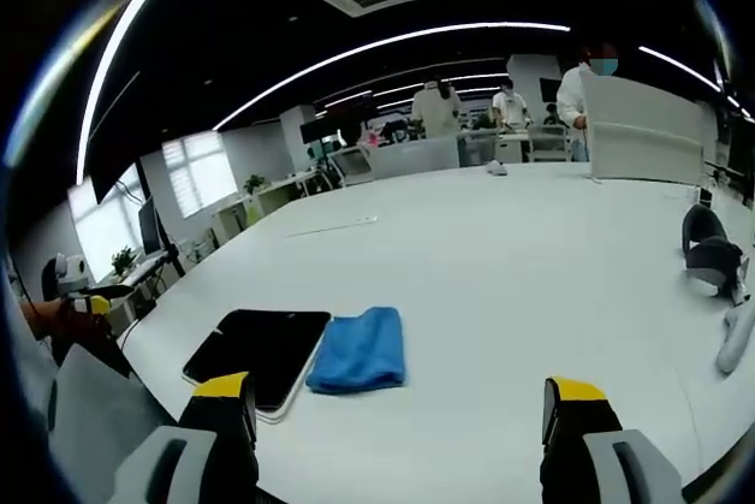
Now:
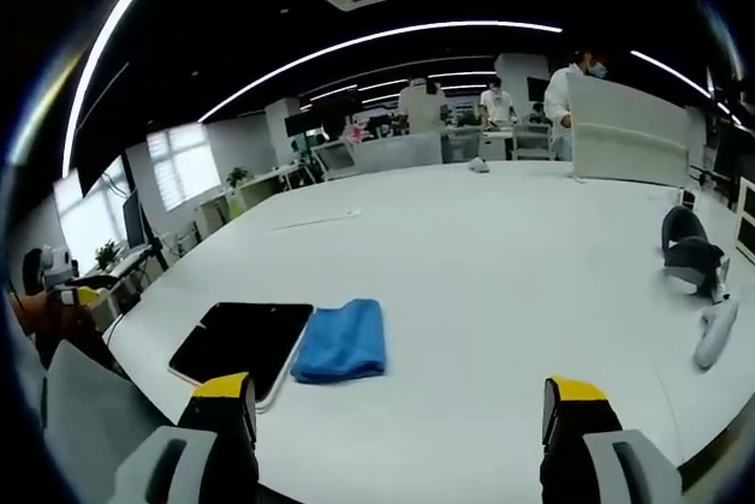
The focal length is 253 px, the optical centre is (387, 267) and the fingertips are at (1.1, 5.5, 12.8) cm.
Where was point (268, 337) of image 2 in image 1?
[285, 344]
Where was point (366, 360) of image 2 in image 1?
[383, 370]
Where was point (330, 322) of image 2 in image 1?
[347, 332]
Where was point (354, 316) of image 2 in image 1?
[372, 325]
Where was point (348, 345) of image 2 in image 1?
[365, 355]
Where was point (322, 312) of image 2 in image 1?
[340, 320]
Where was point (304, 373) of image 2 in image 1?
[320, 383]
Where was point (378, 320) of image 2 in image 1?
[397, 329]
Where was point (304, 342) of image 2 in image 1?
[321, 351]
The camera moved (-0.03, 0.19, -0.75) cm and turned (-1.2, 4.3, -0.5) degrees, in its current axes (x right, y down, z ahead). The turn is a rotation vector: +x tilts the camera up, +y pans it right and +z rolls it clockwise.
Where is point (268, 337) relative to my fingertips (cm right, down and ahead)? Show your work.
In image 1: (285, 344)
Lens distortion: too large to triangulate
Depth by eye ≈ 28.4 cm
Right of the camera ≈ -14.9 cm
Down from the camera ≈ 8.8 cm
From the fingertips = (right, down, depth) - fingertips = (-14.9, 8.8, 28.4) - (1.1, 5.5, 12.8) = (-16.0, 3.3, 15.6) cm
If I closed now, would that point be between the fingertips? no
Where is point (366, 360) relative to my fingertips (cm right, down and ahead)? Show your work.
In image 1: (383, 370)
Lens distortion: small
Corrected for the turn = (383, 370) rotated by (1.2, -4.3, 0.5) degrees = (363, 364)
Disparity in y = 364 - 360 = 4 px, too small to triangulate
Depth by eye ≈ 22.6 cm
Right of the camera ≈ -2.0 cm
Down from the camera ≈ 8.8 cm
From the fingertips = (right, down, depth) - fingertips = (-2.0, 8.8, 22.6) - (1.1, 5.5, 12.8) = (-3.1, 3.3, 9.8) cm
If I closed now, would that point be between the fingertips? no
